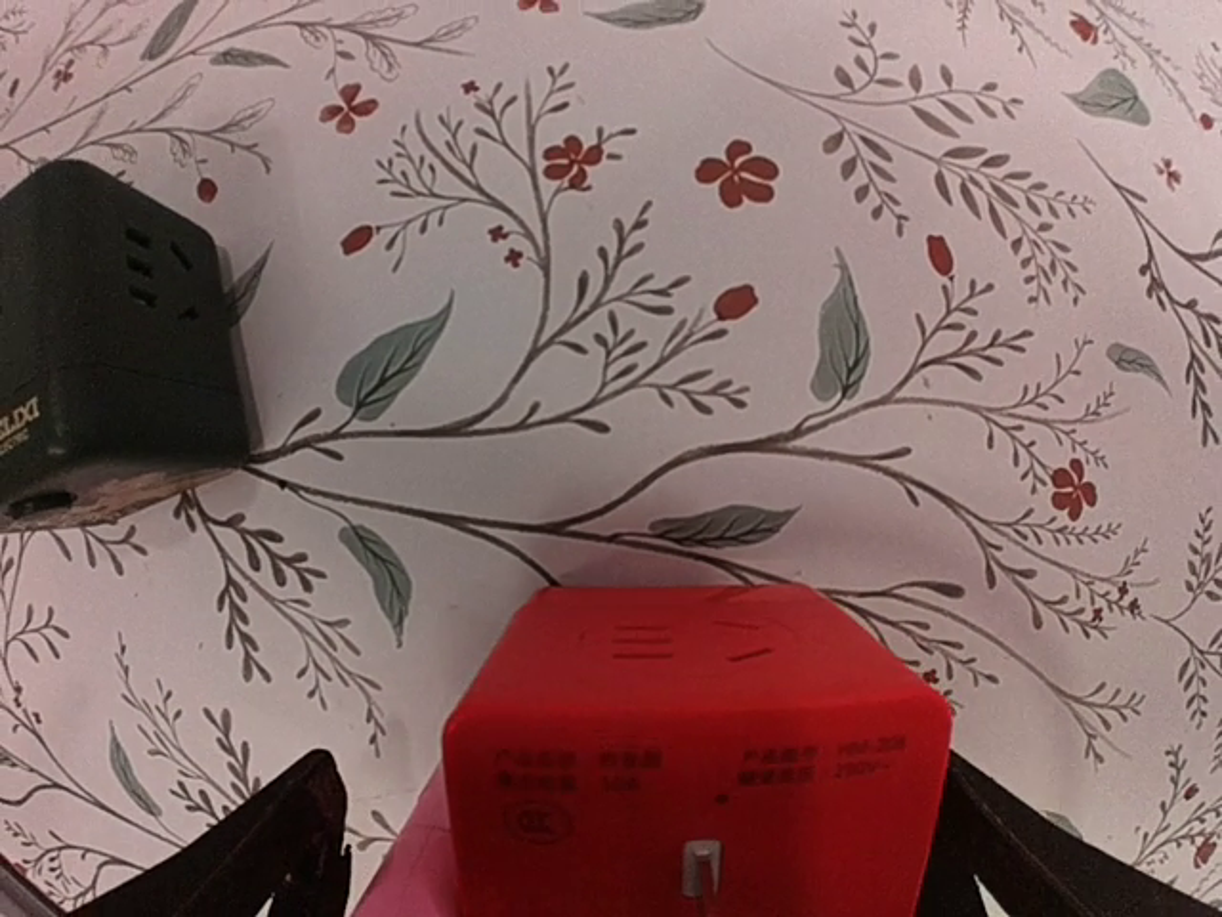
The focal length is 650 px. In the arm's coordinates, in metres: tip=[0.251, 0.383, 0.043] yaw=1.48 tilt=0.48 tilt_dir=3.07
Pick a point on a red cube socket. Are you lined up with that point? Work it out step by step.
Red cube socket: pixel (669, 753)
Where the gripper would land: (621, 791)
Error right in the image ≈ 0.005 m
Error up in the image ≈ 0.019 m
Image right, in the arm's axes = (cos(yaw), sin(yaw)) = (cos(1.48), sin(1.48)) = (0.091, 0.996)
Image up, in the arm's axes = (-sin(yaw), cos(yaw)) = (-0.996, 0.091)
Move = error right * image right + error up * image up = 0.005 * (0.091, 0.996) + 0.019 * (-0.996, 0.091) = (-0.018, 0.007) m
Target = tip + move = (0.251, 0.383) + (-0.018, 0.007) = (0.233, 0.390) m
Length of the move = sqrt((-0.018)^2 + 0.007^2) = 0.019 m
Lined up (within 0.02 m)? 0.019 < 0.02, so yes
